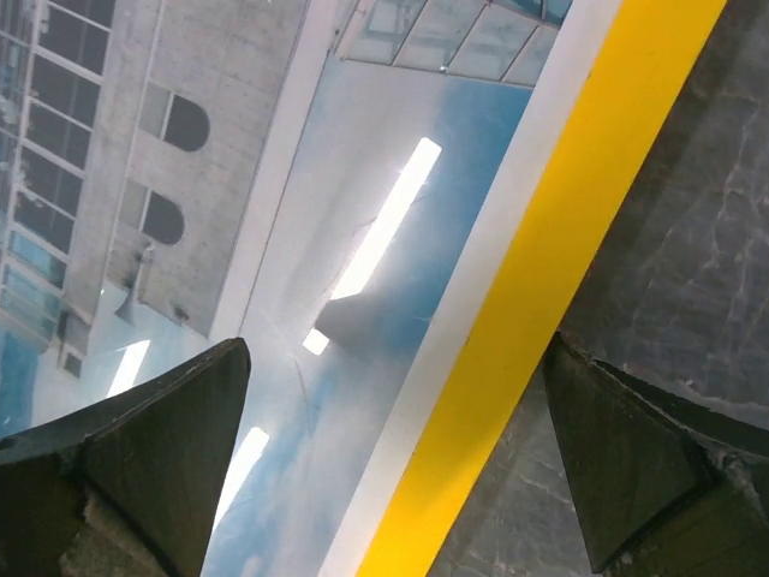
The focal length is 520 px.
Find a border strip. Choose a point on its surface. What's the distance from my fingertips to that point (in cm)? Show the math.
Where the fingertips would meet: pixel (394, 349), depth ~ 15.0 cm
Border strip: pixel (659, 33), depth ~ 12.1 cm
Forward = object depth - fingertip depth = 12.1 - 15.0 = -2.9 cm
Right of the fingertips ~ 6.2 cm
Down from the fingertips ~ -7.7 cm
Total distance = sqrt(forward**2 + right**2 + down**2) = sqrt((-2.9)**2 + 6.2**2 + (-7.7)**2) = 10.3 cm
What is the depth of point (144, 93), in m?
0.18
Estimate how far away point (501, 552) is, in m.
0.17
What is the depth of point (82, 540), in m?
0.07
